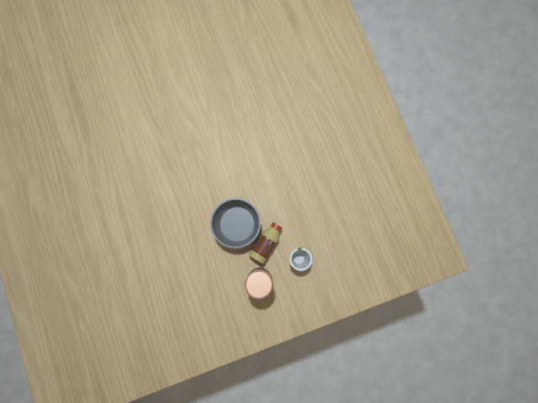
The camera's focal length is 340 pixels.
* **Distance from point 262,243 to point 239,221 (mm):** 96
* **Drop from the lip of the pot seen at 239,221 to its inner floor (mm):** 48
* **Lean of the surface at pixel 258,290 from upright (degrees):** 90
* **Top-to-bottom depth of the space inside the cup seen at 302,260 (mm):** 54
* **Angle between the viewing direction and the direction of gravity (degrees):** 8
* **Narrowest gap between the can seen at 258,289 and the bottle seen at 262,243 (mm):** 10
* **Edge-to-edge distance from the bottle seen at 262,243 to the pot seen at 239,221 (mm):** 9
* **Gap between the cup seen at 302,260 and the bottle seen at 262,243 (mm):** 48
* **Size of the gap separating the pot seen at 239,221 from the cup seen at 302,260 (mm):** 96
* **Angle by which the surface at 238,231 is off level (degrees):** 0
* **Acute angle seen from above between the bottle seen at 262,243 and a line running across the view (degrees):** 58
